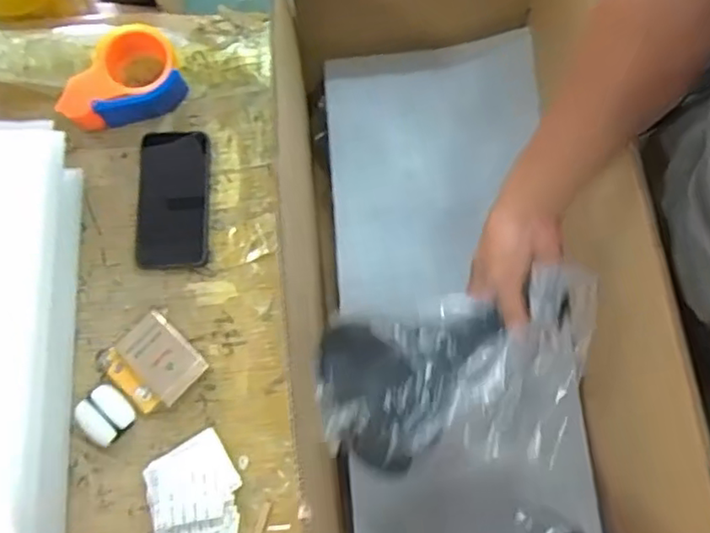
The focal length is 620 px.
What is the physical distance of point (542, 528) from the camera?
0.649 meters

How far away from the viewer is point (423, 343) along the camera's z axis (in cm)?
60.1

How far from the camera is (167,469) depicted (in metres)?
0.626

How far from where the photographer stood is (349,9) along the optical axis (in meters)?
0.779

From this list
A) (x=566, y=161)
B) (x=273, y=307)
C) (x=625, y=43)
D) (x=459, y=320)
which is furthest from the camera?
(x=273, y=307)

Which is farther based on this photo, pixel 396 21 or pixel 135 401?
pixel 396 21

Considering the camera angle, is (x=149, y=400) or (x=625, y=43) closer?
(x=625, y=43)

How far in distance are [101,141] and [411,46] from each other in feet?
1.379

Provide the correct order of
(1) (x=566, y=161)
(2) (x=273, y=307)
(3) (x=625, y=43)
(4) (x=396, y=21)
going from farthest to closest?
(4) (x=396, y=21)
(2) (x=273, y=307)
(1) (x=566, y=161)
(3) (x=625, y=43)

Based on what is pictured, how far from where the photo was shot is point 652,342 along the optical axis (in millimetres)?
607

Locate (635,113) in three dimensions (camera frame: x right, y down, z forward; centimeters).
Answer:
(23.2, -12.7, 51.3)

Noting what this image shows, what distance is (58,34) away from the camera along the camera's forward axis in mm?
742

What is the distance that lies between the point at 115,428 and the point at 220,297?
0.172 meters

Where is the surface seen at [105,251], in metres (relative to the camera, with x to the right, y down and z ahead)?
(-0.285, -0.017, 0.708)

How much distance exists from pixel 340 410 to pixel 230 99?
393mm

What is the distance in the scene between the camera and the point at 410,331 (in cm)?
60.7

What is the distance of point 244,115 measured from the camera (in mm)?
745

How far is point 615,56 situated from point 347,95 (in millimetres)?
396

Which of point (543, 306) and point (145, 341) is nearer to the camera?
point (543, 306)

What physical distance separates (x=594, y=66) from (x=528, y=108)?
28.6cm

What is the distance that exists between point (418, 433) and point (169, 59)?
20.70 inches

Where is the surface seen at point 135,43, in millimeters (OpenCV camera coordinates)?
(-257, -261, 726)

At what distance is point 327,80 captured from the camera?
82.5 cm
